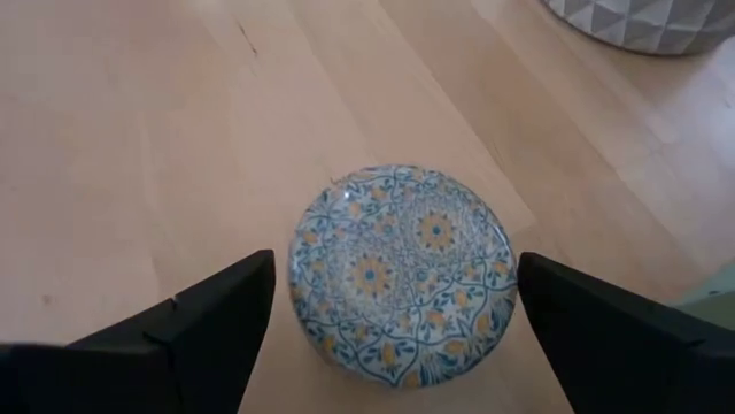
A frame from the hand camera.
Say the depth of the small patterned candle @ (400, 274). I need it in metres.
0.100 metres
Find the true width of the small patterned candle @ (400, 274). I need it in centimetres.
6.3 centimetres
